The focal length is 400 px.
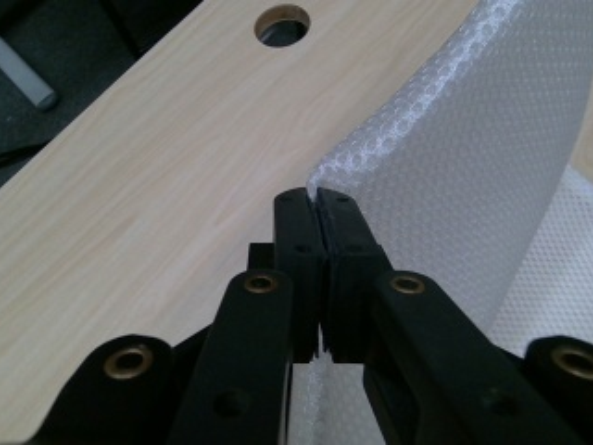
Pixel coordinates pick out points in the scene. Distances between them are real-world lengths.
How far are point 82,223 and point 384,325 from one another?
0.985 feet

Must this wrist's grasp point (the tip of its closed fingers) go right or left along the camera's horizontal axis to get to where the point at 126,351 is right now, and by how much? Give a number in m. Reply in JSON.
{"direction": "left", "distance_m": 0.032}

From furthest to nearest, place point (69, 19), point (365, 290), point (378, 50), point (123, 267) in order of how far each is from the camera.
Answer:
point (69, 19) > point (378, 50) > point (123, 267) > point (365, 290)

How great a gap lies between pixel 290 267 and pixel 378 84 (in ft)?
0.907

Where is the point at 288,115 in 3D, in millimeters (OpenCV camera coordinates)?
(-7, -85, 320)

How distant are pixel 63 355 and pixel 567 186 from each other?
361mm

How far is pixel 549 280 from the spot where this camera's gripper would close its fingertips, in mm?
207

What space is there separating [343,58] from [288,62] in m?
0.046

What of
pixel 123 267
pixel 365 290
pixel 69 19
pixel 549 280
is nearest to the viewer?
pixel 365 290

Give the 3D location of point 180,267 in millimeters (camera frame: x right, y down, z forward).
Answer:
(-83, 32, 285)

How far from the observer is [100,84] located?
4.128 ft

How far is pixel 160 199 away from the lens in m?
0.306

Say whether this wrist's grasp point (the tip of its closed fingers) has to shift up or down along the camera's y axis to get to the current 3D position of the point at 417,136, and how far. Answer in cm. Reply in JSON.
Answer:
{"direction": "up", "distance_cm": 3.0}

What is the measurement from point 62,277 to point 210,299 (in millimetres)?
117

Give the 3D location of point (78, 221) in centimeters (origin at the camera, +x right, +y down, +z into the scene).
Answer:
(-17.0, -0.1, 30.8)

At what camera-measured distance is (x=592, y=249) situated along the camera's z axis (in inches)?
10.12

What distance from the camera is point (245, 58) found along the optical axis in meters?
0.346

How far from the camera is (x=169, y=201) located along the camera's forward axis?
1.000 feet

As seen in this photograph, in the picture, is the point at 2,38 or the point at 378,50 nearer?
the point at 378,50

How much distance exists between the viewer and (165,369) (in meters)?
0.058

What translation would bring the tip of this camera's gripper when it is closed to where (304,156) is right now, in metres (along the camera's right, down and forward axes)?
(0.000, -0.052, 0.193)

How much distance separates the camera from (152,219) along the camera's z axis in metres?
0.301

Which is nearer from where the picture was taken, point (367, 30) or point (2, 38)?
point (367, 30)

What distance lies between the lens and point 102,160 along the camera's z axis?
12.91 inches

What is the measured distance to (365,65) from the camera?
1.079 feet

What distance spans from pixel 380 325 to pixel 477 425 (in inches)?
1.00
